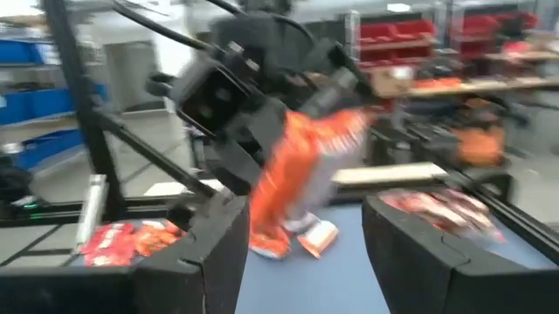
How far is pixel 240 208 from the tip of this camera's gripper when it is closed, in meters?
0.029

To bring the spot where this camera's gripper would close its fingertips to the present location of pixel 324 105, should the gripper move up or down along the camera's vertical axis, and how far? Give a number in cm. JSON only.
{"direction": "up", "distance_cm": 5.7}

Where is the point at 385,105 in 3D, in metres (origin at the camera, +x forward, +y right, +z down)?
(3.092, 1.144, -0.580)

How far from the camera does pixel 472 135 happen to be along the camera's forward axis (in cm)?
260.4

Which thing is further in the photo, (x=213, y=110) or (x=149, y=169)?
(x=149, y=169)

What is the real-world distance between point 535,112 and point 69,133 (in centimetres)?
562.5

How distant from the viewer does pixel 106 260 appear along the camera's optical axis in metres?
0.445

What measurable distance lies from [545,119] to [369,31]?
2468 mm

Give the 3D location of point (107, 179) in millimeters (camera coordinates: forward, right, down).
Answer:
(559, -346, 41)

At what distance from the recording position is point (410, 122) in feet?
9.694

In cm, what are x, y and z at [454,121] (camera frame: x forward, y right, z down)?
(278.6, 172.1, -36.9)

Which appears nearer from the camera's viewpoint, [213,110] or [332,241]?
[213,110]

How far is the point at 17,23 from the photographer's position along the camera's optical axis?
109.29 inches

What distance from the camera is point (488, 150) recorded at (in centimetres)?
260.8

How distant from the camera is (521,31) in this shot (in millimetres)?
3609

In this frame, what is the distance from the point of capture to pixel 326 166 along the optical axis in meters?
0.115

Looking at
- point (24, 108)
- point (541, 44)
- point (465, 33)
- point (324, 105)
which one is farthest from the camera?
point (465, 33)

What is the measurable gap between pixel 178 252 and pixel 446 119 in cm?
337.2

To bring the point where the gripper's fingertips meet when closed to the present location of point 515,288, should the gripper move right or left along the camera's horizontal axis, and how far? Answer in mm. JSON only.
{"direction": "right", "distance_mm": 27}

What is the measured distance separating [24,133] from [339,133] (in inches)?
150.80

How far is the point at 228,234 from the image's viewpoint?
0.246 feet

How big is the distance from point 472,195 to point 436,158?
66.76 inches

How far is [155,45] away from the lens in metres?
5.055

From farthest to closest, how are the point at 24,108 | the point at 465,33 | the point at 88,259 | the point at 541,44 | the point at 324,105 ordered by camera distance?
the point at 465,33
the point at 541,44
the point at 24,108
the point at 88,259
the point at 324,105

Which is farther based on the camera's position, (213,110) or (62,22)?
(62,22)

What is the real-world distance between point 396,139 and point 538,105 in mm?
2500

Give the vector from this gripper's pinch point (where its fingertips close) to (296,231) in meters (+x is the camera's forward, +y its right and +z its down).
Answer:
(0.374, 0.015, 0.106)
